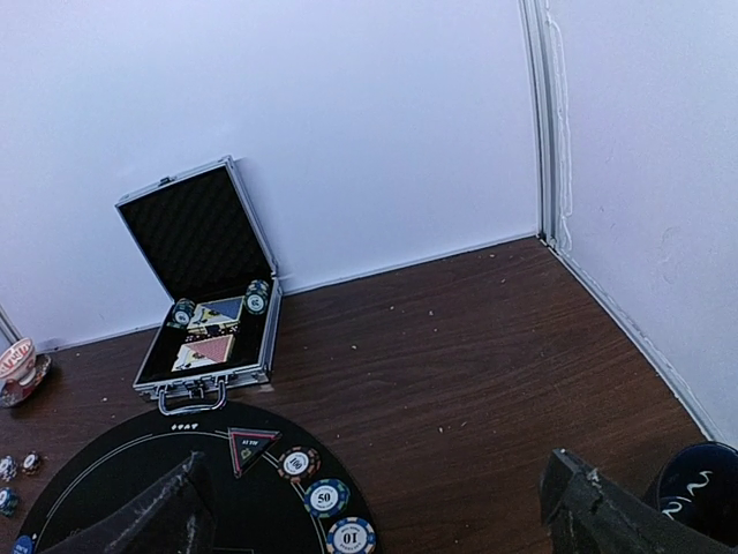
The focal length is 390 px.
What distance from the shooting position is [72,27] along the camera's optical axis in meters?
0.394

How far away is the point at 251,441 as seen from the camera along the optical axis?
0.387 m

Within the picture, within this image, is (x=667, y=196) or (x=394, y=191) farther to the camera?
(x=394, y=191)

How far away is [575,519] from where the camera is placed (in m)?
0.075

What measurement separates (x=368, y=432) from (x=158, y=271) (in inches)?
17.77

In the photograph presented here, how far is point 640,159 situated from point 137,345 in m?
0.817

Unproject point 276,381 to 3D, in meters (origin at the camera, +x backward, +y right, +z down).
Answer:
(-0.473, -0.124, 0.136)

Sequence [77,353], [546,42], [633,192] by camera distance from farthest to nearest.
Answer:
[77,353] → [546,42] → [633,192]

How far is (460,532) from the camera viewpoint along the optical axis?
0.270 meters

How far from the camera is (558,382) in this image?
0.375m

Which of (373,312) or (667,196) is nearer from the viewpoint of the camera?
(667,196)

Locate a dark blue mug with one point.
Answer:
[703,486]

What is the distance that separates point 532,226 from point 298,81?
17.91 inches

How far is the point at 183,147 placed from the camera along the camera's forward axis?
0.526 metres

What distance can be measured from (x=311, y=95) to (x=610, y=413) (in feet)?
1.782

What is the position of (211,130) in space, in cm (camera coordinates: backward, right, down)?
(-52.0, -24.1, -21.1)

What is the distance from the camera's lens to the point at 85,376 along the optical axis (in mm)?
554

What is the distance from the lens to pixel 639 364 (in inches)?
14.15
